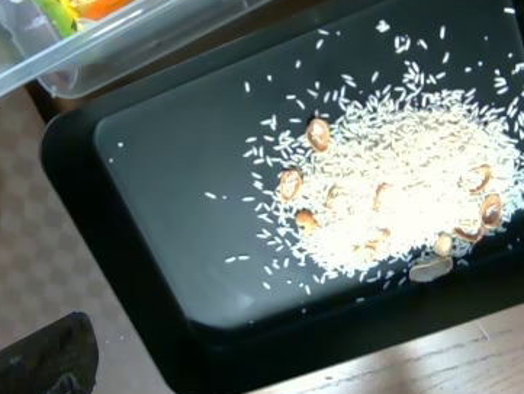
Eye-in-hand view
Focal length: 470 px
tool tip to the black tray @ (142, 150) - 22 cm
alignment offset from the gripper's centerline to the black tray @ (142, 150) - 10 cm left / 3 cm down
